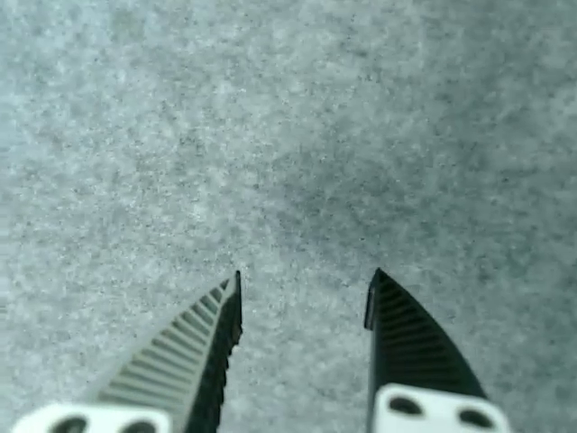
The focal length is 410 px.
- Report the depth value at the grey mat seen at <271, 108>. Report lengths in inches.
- 5.3 inches
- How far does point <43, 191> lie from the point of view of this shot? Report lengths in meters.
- 0.147 meters
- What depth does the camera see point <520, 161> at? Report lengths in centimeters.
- 13.5 centimeters
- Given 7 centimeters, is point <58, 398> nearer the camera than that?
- No
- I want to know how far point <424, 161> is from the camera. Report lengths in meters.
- 0.134 meters
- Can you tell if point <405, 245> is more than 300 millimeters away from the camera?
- No
